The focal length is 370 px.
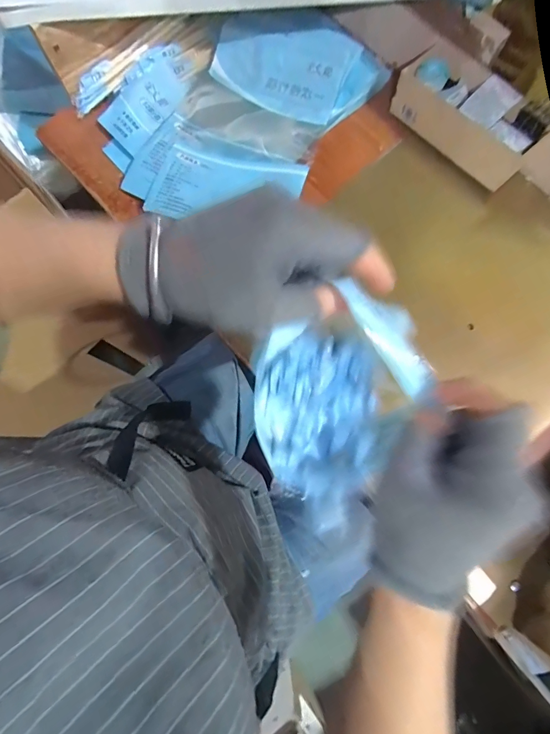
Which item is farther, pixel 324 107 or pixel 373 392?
pixel 324 107

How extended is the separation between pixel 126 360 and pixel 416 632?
761 millimetres

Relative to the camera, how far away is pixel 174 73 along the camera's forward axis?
0.553 meters

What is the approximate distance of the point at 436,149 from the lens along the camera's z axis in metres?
0.549

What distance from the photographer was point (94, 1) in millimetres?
458

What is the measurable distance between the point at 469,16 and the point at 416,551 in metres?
0.639

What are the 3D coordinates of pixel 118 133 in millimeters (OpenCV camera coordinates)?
(-223, -333, 526)

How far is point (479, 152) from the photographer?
50.8cm

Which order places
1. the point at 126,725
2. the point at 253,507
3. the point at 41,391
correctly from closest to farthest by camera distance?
the point at 126,725
the point at 253,507
the point at 41,391

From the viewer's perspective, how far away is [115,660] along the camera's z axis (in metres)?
0.185

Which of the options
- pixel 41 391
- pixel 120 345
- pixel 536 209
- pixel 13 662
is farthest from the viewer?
pixel 120 345

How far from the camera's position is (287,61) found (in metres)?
0.543

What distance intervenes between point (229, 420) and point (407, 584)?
1.125 ft

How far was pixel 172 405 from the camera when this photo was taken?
463 millimetres

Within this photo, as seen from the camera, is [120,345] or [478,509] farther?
[120,345]

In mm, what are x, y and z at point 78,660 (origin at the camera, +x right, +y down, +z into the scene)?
(-91, 136, 170)

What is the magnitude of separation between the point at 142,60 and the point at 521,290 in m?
0.665

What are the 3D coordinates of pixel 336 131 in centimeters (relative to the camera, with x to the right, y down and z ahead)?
(9.2, -35.2, 55.2)

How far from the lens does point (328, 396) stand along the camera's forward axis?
0.240 meters

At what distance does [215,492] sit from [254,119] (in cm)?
51.1

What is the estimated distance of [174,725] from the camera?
0.584 feet

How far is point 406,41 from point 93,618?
32.92 inches

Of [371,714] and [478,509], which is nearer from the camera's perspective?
[478,509]
